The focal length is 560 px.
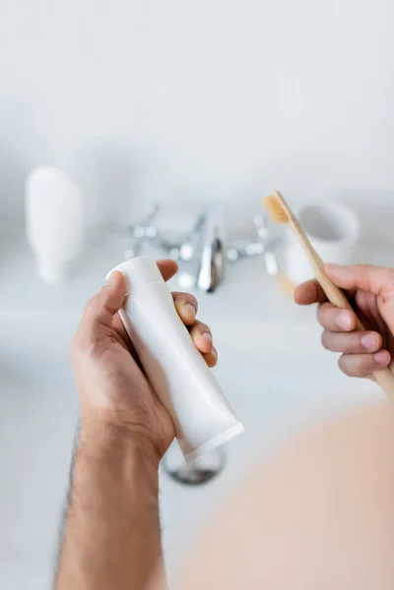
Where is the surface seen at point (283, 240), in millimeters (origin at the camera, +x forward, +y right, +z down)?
(740, 113, -72)

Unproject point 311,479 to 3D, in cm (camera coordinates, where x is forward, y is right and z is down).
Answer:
(32, 7, 11)

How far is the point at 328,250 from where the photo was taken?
64 cm

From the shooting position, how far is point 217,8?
0.56m

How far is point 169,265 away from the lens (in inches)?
21.0

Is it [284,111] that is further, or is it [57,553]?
[284,111]

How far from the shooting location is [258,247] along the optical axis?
711 millimetres

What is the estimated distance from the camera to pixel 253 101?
0.63 m

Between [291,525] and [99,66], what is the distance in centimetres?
49

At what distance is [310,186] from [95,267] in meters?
0.29

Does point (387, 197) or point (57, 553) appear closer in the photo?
point (57, 553)

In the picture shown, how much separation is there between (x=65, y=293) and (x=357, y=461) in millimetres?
473

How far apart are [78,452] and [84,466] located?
3cm

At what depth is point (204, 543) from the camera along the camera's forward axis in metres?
0.29

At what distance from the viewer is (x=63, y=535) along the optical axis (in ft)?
1.26

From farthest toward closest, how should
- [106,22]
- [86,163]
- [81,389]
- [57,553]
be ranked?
[86,163], [106,22], [81,389], [57,553]

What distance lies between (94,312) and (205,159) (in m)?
0.29

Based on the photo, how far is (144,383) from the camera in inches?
18.2

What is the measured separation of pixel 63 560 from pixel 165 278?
26cm

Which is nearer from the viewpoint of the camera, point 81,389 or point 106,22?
point 81,389

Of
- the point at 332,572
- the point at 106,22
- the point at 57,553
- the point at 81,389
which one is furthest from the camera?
the point at 106,22

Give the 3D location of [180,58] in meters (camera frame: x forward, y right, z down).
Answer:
(0.60, -0.02, -0.25)

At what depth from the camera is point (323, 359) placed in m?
0.71
